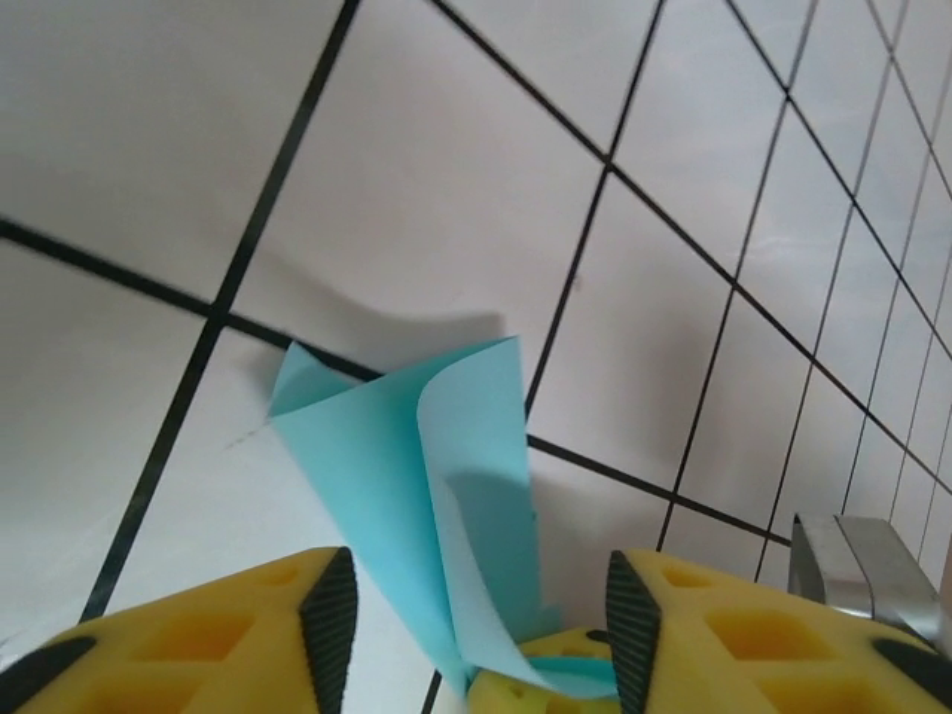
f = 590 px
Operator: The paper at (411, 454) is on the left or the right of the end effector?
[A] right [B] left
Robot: [B]
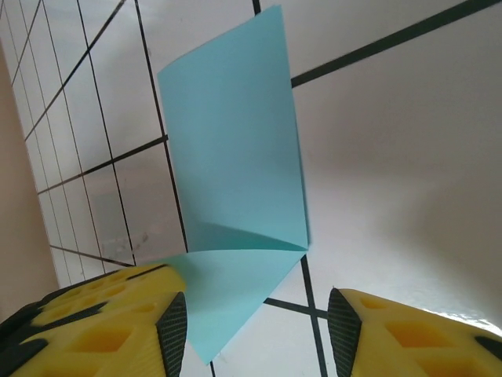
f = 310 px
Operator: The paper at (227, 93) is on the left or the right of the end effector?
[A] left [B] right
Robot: [A]
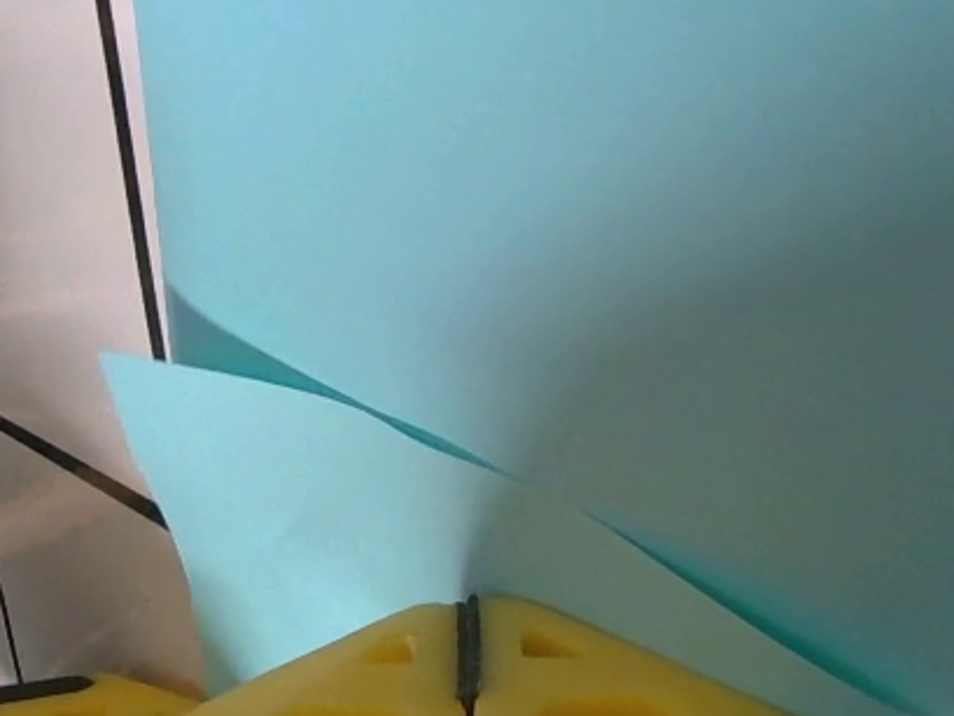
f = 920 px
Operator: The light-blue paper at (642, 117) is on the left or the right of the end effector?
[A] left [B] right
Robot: [B]
